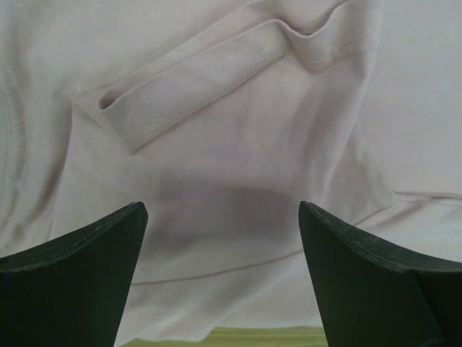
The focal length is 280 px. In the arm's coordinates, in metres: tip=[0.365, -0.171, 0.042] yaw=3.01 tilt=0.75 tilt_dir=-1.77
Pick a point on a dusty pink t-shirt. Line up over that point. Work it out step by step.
Dusty pink t-shirt: pixel (232, 145)
Spot straight below the gripper: (220, 197)
Error right in the image ≈ 0.007 m
Error up in the image ≈ 0.032 m
Image right, in the arm's axes = (cos(yaw), sin(yaw)) = (cos(3.01), sin(3.01)) = (-0.991, 0.131)
Image up, in the arm's axes = (-sin(yaw), cos(yaw)) = (-0.131, -0.991)
Move = error right · image right + error up · image up = 0.007 · (-0.991, 0.131) + 0.032 · (-0.131, -0.991) = (-0.011, -0.031) m
New position = tip + move = (0.365, -0.171) + (-0.011, -0.031) = (0.354, -0.202) m
Length of the move = √((-0.011)² + (-0.031)²) = 0.033 m
Already lined up (within 0.02 m)? 0.033 ≥ 0.02, so no
